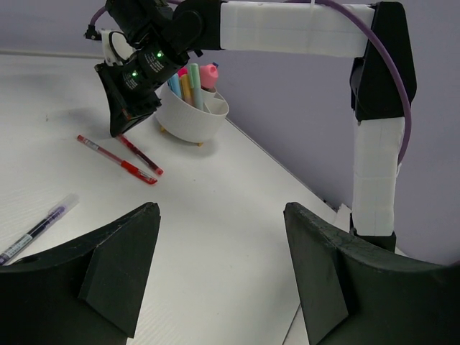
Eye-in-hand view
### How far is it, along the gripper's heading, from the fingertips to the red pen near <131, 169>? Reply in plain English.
Around 224 mm to go.

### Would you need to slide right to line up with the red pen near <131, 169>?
No.

